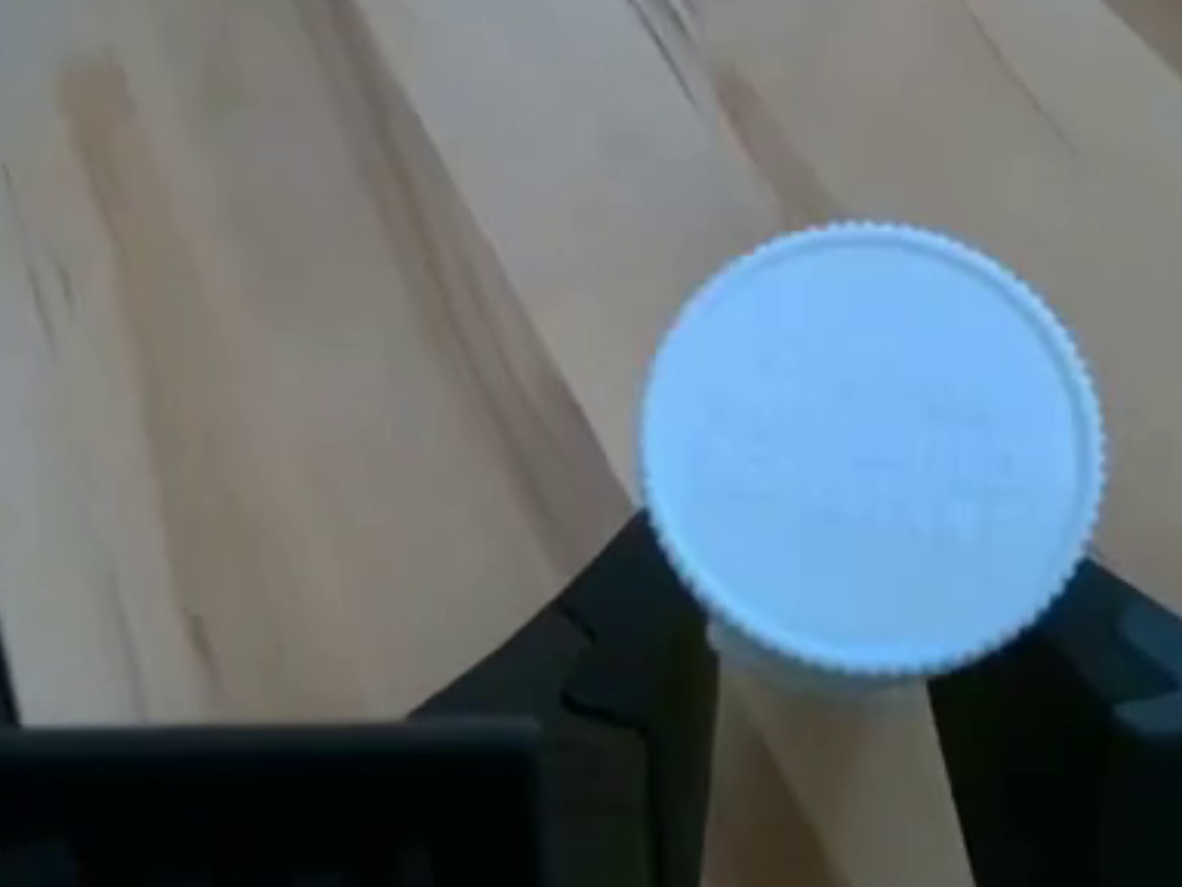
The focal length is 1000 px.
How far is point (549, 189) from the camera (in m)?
0.150
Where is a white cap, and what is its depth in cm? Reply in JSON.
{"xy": [875, 441], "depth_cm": 5.9}
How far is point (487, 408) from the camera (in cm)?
14.2
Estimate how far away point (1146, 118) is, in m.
0.128
